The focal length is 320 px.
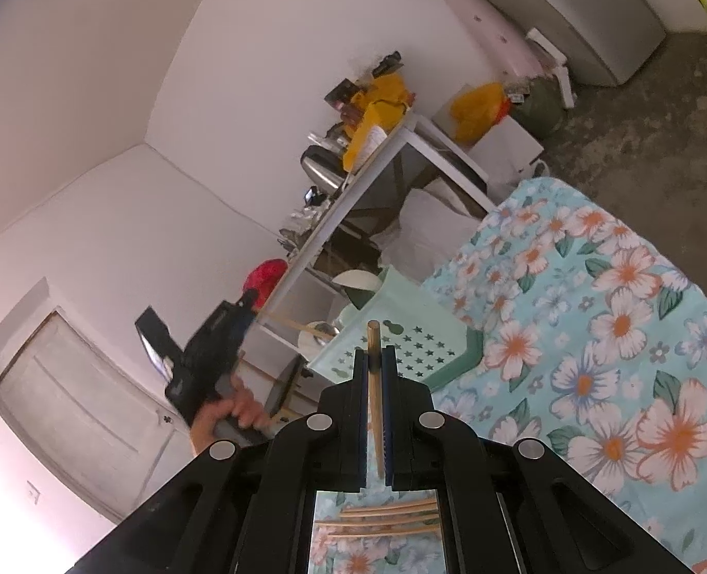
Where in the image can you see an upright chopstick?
[375,381]

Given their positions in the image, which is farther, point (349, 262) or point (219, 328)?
point (349, 262)

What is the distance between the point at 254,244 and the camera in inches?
99.57

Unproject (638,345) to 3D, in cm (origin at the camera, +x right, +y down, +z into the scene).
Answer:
(20.9, 4.5, 16.1)

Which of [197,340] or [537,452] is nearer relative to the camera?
[537,452]

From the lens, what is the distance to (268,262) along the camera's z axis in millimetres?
1435

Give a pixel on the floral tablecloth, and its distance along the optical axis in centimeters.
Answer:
[603, 356], 18.7 centimeters

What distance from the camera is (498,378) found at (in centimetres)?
27.6

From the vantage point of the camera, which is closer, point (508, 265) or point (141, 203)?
point (508, 265)

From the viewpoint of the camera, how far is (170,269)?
1.931 metres

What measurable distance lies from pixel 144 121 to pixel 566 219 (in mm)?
3234

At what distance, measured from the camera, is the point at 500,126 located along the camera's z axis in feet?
4.530

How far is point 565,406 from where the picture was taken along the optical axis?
0.192 metres

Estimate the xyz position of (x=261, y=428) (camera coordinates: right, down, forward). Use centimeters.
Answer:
(-8.9, 13.5, 27.3)

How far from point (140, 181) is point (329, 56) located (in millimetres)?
1831

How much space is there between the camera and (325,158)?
3.476ft

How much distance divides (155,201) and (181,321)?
1.112 m

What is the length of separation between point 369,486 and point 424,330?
0.703 ft

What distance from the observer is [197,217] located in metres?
2.335
